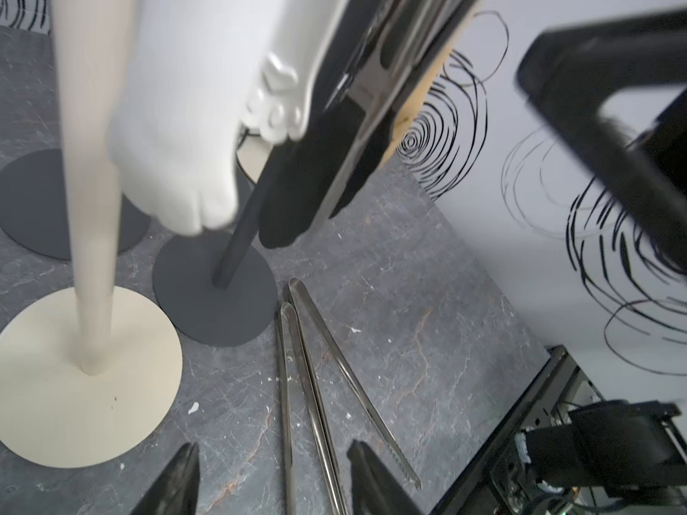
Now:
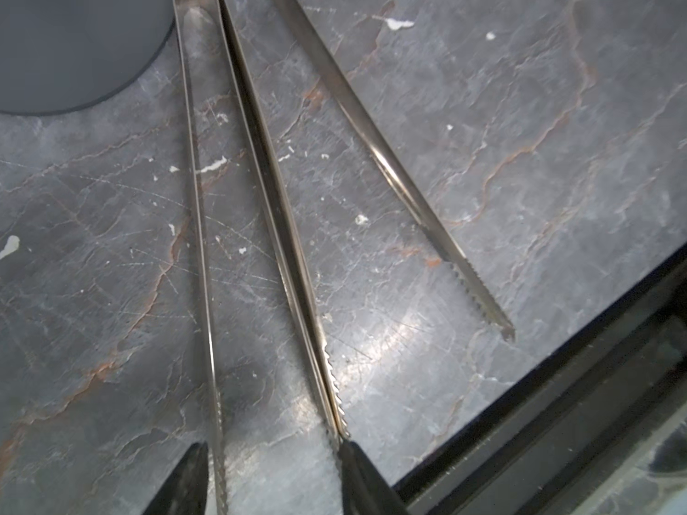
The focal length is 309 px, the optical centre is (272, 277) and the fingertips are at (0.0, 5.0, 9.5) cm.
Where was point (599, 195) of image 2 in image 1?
[442, 418]
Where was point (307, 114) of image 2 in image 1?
[323, 362]
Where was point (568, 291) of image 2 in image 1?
[439, 466]
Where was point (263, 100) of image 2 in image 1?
[309, 353]
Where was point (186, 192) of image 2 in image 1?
[274, 391]
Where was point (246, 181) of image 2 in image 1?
[299, 389]
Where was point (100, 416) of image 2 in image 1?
out of view
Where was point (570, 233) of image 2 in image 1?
[434, 435]
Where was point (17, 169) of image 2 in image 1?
[202, 369]
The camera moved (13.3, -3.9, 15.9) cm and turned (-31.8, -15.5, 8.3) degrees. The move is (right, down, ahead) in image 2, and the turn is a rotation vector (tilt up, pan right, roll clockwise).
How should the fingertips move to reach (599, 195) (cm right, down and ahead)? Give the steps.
In image 1: (442, 418)
Lens distortion: small, but non-square pixels can throw off triangulation
Depth: about 17.8 cm
Right of the camera: about 19.0 cm
Down from the camera: about -4.5 cm
From the fingertips = (right, down, depth) - fingertips = (19.0, -4.5, 17.8) - (0.0, 5.0, 9.5) = (19.0, -9.5, 8.3) cm
Would the fingertips close on that exact spot? no
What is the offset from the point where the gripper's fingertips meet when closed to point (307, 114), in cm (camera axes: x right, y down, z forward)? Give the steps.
In image 1: (323, 362)
Lens distortion: small
With the camera's turn undone = (323, 362) rotated by (31.8, 15.5, -8.3) degrees = (418, 169)
Parallax in x = 418 - 307 = 111 px
Pixels from centre = 418 - 272 = 146 px
Depth = (focal length * move right - pixels from centre * move ahead) / parallax = (309 * 13.3 - 146 * 15.9) / 111 = (4109.7 - 2321.4) / 111 = 1788.3 / 111 = 16.1 cm
Right of the camera: about 1.9 cm
Down from the camera: about -8.0 cm
From the fingertips = (right, down, depth) - fingertips = (1.9, -8.0, 16.1) - (0.0, 5.0, 9.5) = (1.9, -13.0, 6.6) cm
Would the fingertips close on that exact spot? no
